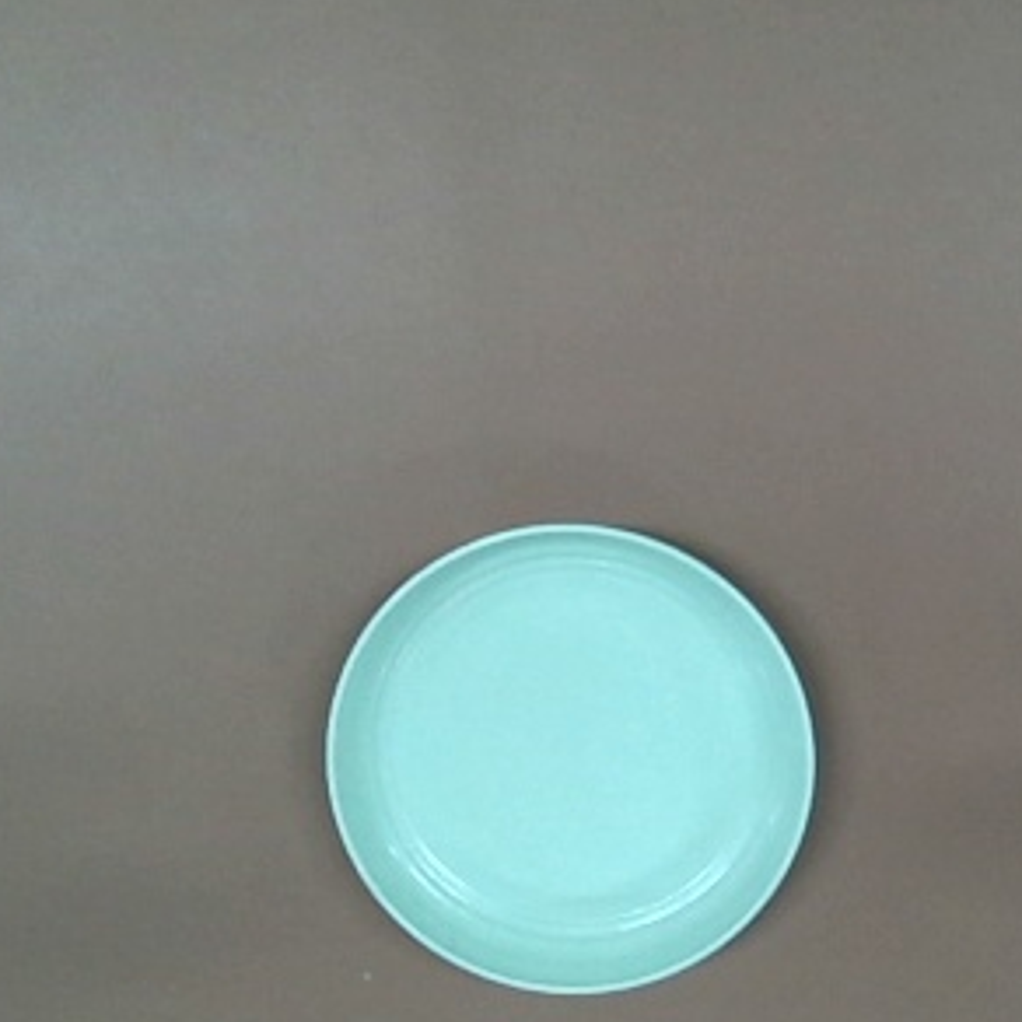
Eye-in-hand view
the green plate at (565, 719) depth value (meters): 0.569
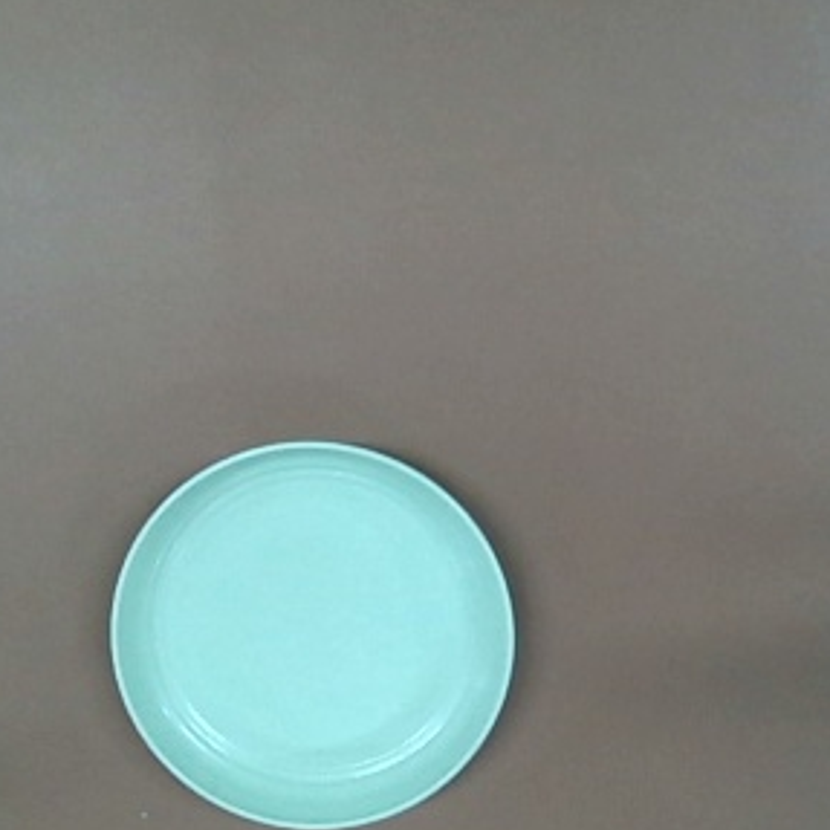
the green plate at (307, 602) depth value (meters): 0.569
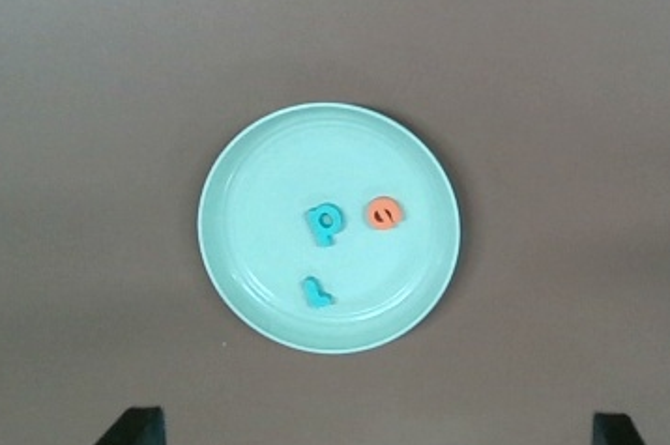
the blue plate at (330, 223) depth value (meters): 0.567
